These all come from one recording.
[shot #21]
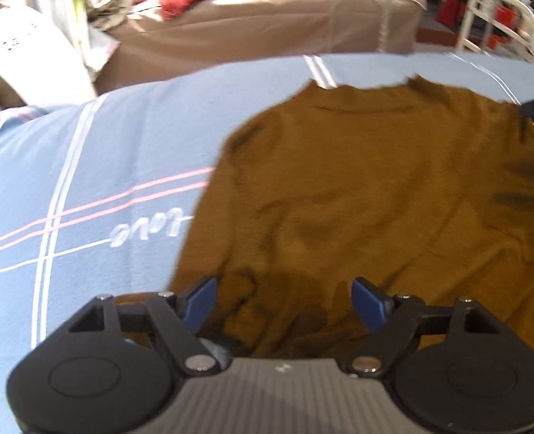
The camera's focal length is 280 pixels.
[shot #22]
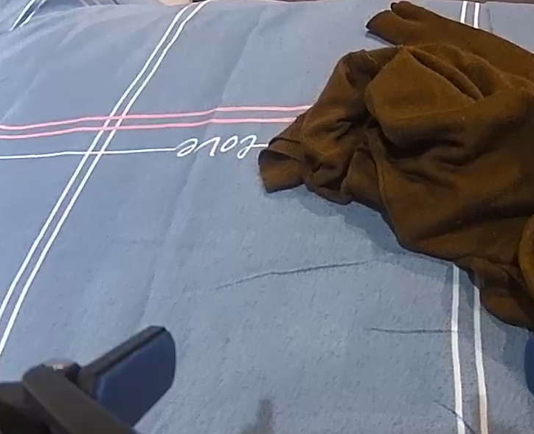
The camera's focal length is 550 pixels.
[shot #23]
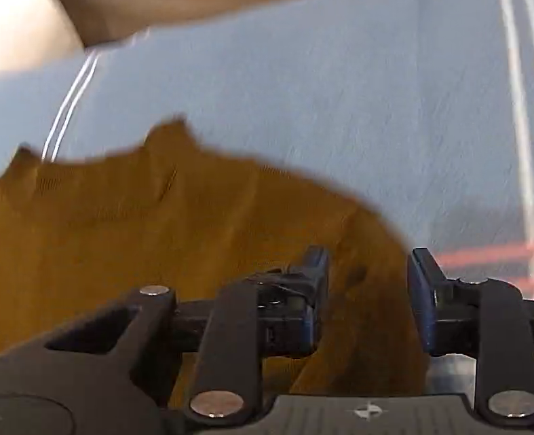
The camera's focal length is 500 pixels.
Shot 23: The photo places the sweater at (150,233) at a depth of 0.25 m.
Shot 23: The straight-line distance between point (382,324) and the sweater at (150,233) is 0.14 m.
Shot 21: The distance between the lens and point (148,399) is 0.05 m.
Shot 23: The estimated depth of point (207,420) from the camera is 0.06 m.
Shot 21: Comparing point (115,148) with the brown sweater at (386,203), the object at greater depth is point (115,148).
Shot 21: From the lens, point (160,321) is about 0.08 m away.
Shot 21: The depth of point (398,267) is 0.17 m.
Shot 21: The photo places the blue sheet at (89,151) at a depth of 0.26 m.
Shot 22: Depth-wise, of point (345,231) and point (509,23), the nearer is point (345,231).
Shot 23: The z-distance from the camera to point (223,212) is 0.23 m.
